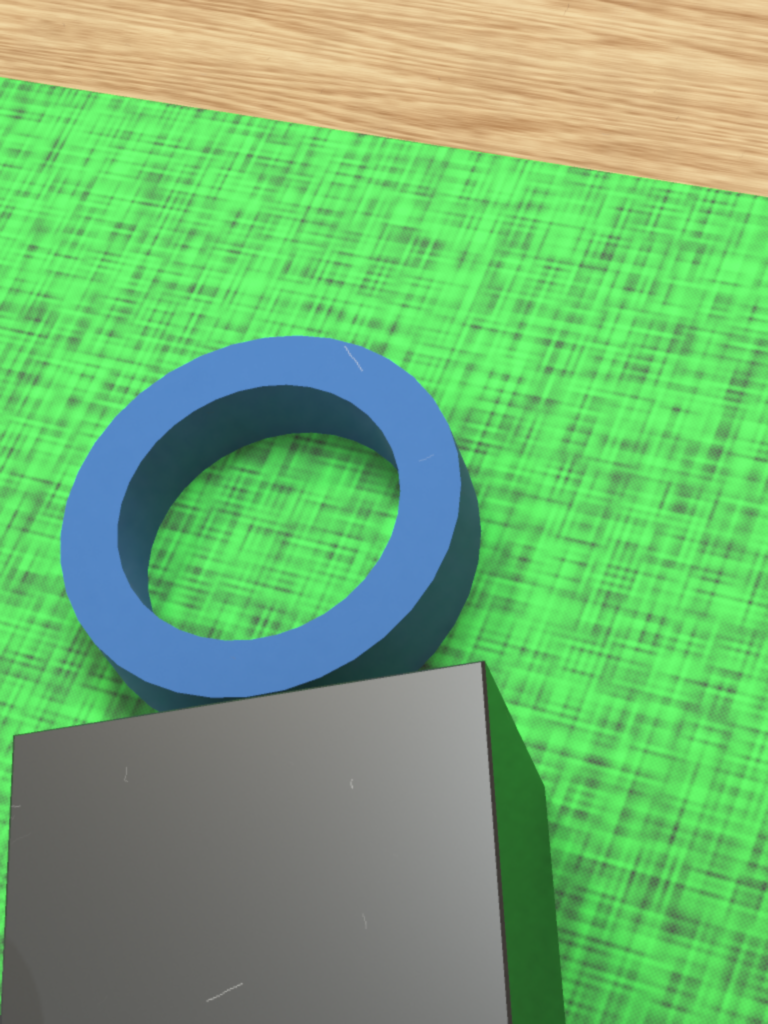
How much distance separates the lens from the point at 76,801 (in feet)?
1.666

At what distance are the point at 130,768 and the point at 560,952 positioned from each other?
111mm

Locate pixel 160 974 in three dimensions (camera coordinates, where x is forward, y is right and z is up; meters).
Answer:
(0.482, -0.047, -0.097)

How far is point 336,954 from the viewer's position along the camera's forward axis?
1.555 ft

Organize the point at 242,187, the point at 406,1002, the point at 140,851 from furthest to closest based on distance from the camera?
the point at 242,187, the point at 140,851, the point at 406,1002

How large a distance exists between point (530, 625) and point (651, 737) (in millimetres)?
45

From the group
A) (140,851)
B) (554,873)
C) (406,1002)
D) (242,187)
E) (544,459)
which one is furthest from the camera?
(242,187)

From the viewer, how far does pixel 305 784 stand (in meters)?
0.496

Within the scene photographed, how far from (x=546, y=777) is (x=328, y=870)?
0.092m

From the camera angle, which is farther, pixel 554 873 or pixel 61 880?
pixel 554 873

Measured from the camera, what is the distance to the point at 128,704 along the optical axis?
60.0cm

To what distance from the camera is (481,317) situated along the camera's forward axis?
2.083 ft

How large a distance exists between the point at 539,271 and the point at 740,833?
0.177 meters

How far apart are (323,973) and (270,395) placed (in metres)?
0.191

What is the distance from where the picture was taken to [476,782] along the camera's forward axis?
0.486 metres

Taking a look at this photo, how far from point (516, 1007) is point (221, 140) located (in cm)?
32.0

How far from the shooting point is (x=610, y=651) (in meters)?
0.573

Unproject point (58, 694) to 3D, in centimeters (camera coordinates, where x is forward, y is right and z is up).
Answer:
(60.7, -8.6, -4.8)

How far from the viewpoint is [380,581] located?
57.1cm

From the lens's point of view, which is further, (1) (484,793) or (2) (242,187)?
(2) (242,187)

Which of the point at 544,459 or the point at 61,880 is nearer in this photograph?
the point at 61,880

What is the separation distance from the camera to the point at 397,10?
1.563 metres

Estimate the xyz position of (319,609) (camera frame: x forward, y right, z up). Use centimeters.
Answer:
(60.0, -1.7, -2.5)
